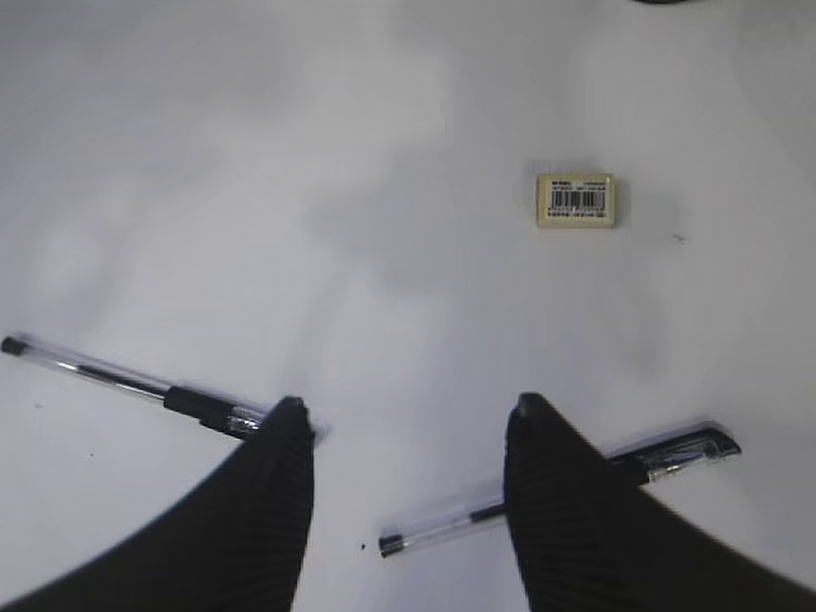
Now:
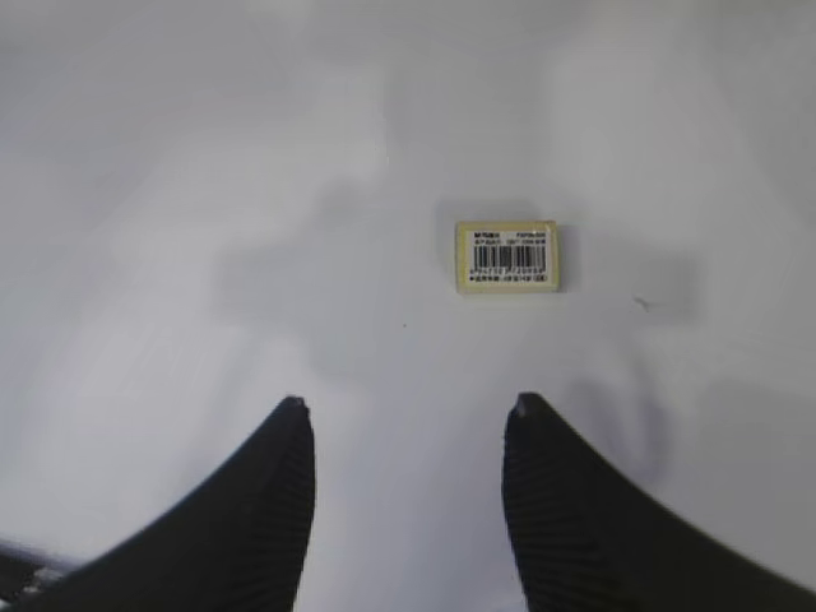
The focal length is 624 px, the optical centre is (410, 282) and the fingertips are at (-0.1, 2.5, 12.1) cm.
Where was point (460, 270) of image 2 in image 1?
[541, 208]
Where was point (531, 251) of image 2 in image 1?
[594, 196]
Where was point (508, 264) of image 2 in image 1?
[576, 204]
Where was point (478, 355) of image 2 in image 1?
[550, 272]
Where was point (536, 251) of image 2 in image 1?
[598, 196]
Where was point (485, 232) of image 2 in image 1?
[560, 181]
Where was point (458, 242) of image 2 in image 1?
[539, 188]
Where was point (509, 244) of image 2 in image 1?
[578, 190]
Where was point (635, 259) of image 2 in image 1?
[673, 204]
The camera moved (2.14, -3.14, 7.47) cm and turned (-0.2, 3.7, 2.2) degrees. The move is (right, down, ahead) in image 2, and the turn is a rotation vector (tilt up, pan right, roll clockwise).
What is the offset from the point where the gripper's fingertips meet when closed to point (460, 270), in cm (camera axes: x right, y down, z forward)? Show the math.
Match in image 1: (541, 208)
Lens distortion: small
Without the rotation = (541, 208) rotated by (0.2, -3.7, -2.2) degrees = (497, 202)
Parallax in y = 202 − 270 = -68 px
Pixels from centre = 202 − 282 = -80 px
Depth = (focal length × move down − pixels from centre × move ahead) ÷ parallax = (624 × (-3.14) − (-80) × 7.47) ÷ (-68) = (-1959.36 − (-597.6)) ÷ (-68) = -1361.76 ÷ (-68) = 20.0 cm
Right of the camera = (x − centre x) × depth ÷ focal length = (460 − 410) × 20.0 ÷ 624 = 1.6 cm
Down from the camera = (y − centre y) × depth ÷ focal length = (270 − 282) × 20.0 ÷ 624 = -0.4 cm
From the fingertips = (right, down, depth) − fingertips = (1.6, -0.4, 20.0) − (-0.1, 2.5, 12.1) = (1.7, -2.9, 7.9) cm
Is that point where the fingertips would close? no
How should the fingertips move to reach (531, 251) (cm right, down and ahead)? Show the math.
Match in image 1: (594, 196)
Lens distortion: small
Without the rotation = (594, 196) rotated by (0.2, -3.7, -2.2) degrees = (548, 189)
Parallax in y = 189 − 251 = -62 px
Pixels from centre = 189 − 282 = -93 px
Depth = (focal length × move down − pixels from centre × move ahead) ÷ parallax = (624 × (-3.14) − (-93) × 7.47) ÷ (-62) = (-1959.36 − (-694.71)) ÷ (-62) = -1264.65 ÷ (-62) = 20.4 cm
Right of the camera = (x − centre x) × depth ÷ focal length = (531 − 410) × 20.4 ÷ 624 = 4.0 cm
Down from the camera = (y − centre y) × depth ÷ focal length = (251 − 282) × 20.4 ÷ 624 = -1.0 cm
From the fingertips = (right, down, depth) − fingertips = (4.0, -1.0, 20.4) − (-0.1, 2.5, 12.1) = (4.1, -3.5, 8.3) cm
Is that point where the fingertips would close? no
